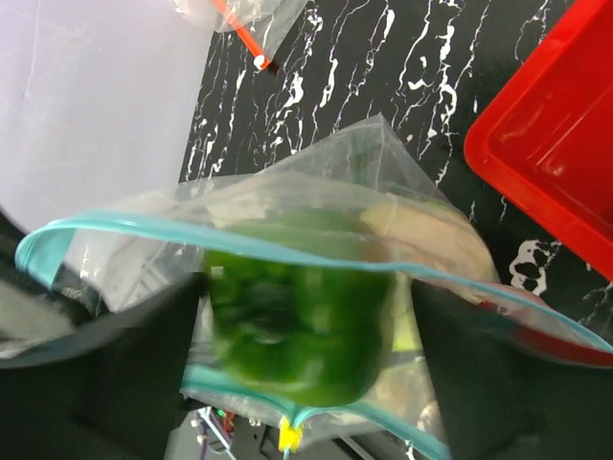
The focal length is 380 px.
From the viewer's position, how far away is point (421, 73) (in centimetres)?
33.0

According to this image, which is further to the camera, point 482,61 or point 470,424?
point 482,61

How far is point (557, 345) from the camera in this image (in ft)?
0.256

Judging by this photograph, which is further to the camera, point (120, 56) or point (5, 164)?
point (120, 56)

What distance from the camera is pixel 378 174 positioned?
35.2 centimetres

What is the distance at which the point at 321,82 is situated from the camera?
416 mm

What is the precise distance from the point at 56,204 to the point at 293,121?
39.7 cm

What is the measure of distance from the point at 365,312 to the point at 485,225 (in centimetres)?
19.8

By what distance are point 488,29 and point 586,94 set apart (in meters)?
0.105

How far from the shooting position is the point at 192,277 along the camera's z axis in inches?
5.49

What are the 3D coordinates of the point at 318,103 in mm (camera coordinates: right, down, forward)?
(9, -145, 416)

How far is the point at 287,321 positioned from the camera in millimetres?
125

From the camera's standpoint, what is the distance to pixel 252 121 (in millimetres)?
497

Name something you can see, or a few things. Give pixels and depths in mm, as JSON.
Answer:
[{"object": "pepper", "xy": [297, 326], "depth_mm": 124}]

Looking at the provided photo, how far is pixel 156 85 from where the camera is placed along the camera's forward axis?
23.61 inches

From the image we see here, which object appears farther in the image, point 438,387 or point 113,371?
point 438,387

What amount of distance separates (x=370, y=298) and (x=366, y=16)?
0.353 m

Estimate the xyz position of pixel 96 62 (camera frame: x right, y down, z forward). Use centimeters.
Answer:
(-31.0, -24.8, 53.6)
